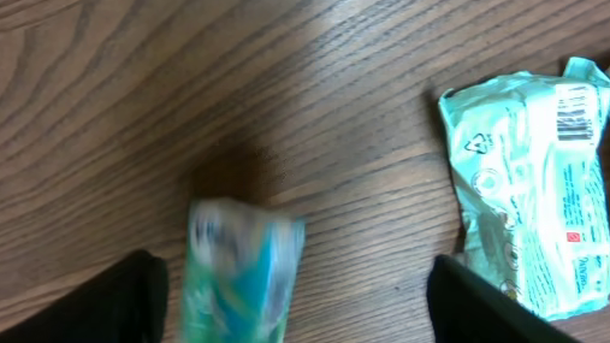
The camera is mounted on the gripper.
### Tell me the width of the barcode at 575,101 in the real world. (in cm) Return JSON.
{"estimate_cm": 1.4}

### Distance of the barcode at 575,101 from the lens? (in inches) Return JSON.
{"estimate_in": 6.6}

